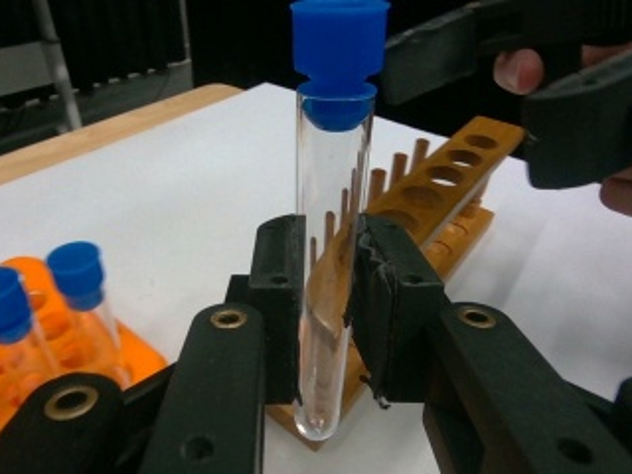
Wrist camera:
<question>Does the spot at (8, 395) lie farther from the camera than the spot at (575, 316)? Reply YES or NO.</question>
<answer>NO</answer>
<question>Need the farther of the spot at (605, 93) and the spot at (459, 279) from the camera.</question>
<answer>The spot at (459, 279) lies farther out.</answer>
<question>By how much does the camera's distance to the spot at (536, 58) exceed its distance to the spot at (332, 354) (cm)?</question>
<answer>7.5 centimeters.</answer>
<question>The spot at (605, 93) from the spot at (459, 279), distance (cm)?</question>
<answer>I'd say 23.3 centimeters.</answer>
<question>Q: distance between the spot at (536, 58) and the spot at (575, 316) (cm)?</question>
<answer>approx 19.5 centimeters</answer>
